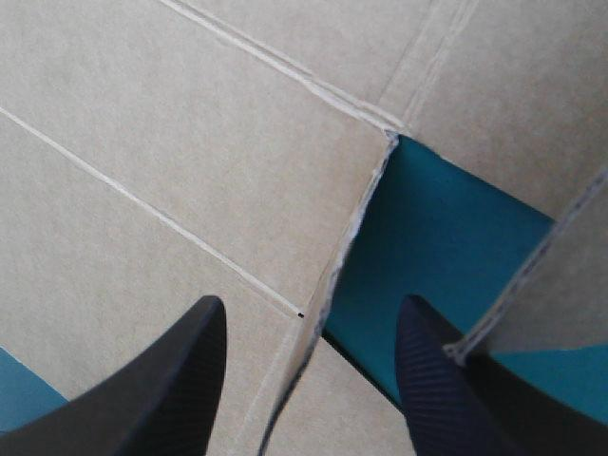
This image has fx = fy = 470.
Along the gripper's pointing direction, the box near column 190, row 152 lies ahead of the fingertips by 9.3 cm.
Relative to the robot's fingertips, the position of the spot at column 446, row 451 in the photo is lower.
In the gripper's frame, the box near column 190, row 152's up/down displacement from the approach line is 2.4 cm up.
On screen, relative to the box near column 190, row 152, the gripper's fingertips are lower.
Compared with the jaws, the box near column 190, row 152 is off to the left.
